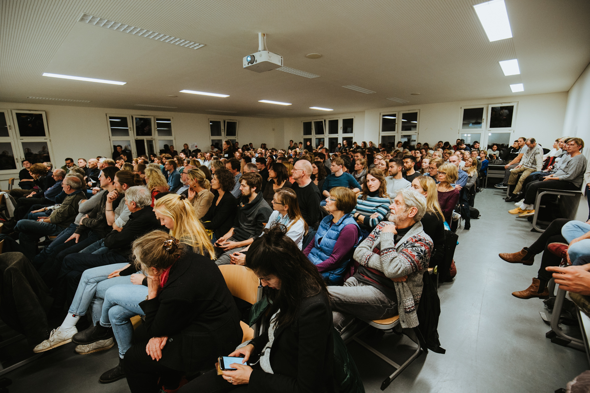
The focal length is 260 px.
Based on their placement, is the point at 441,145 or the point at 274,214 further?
the point at 441,145

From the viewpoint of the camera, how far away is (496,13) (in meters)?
3.30

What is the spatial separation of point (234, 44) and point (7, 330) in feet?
14.4

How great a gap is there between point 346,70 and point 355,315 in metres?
5.46

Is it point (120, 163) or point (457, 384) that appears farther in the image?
point (120, 163)

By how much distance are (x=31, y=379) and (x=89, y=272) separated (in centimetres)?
79

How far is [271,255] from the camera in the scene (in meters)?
1.12

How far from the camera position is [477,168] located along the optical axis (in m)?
7.30

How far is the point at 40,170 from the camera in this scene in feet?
18.4

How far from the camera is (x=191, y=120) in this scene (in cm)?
1405

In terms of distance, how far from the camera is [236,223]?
327cm

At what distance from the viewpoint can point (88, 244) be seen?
296cm

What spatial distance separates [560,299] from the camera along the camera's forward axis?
183 cm

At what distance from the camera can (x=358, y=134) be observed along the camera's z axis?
50.1 ft

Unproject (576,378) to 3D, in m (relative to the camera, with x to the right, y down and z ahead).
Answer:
(1.09, 0.70, 1.02)

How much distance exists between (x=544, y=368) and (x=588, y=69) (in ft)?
22.1

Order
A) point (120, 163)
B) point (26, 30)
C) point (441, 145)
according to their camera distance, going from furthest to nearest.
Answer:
point (441, 145) → point (120, 163) → point (26, 30)

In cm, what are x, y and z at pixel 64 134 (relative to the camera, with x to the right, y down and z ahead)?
(-911, -244, 1042)

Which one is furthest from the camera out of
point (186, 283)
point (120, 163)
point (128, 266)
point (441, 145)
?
point (441, 145)

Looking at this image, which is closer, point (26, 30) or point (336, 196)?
point (336, 196)

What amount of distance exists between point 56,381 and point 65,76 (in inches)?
256

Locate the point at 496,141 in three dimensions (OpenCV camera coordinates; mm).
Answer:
(8234, -2257, 10750)

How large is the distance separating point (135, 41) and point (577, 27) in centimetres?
633
